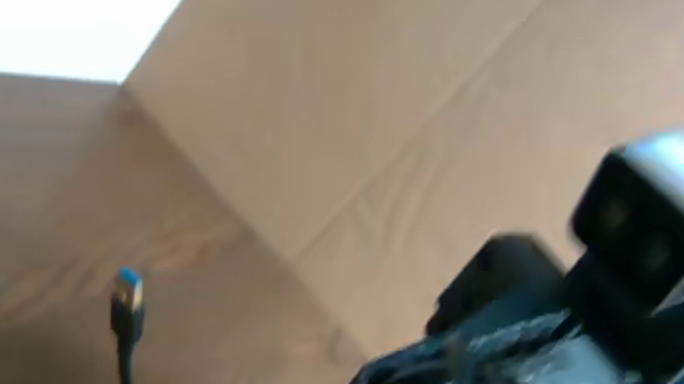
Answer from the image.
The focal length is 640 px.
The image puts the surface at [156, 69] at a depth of 100cm.
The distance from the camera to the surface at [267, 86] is 95cm.
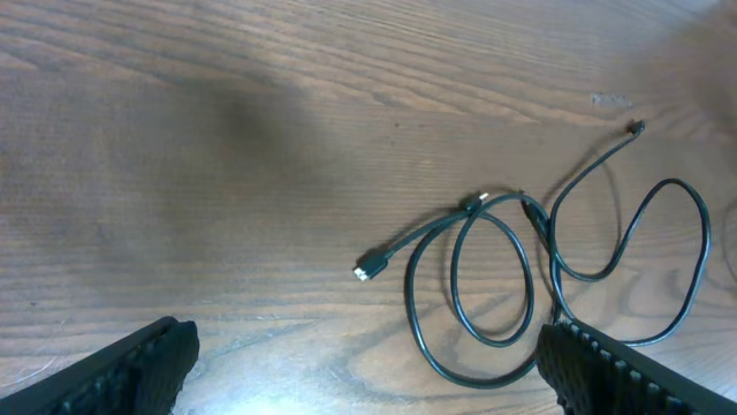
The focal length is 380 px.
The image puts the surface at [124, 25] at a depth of 27cm.
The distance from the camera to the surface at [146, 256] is 24cm.
